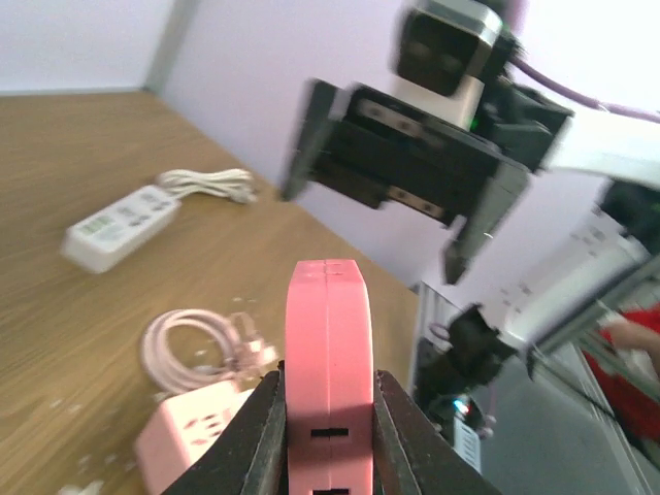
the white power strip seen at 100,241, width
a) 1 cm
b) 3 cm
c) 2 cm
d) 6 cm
d
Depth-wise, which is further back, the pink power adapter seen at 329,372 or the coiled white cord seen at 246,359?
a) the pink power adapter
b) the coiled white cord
b
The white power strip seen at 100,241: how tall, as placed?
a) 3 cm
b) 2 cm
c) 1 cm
a
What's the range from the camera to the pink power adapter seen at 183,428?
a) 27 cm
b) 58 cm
a
